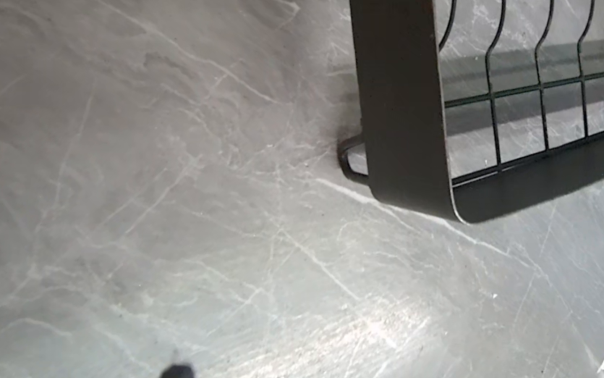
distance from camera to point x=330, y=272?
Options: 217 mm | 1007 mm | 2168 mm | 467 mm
217 mm
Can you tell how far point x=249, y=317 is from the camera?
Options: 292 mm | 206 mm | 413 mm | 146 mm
206 mm
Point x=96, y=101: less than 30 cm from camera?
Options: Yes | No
Yes
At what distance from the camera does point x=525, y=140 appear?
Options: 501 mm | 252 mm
252 mm
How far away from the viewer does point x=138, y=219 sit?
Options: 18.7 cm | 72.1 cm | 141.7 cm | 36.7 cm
18.7 cm
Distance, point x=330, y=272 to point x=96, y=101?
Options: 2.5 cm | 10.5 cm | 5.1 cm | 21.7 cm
10.5 cm
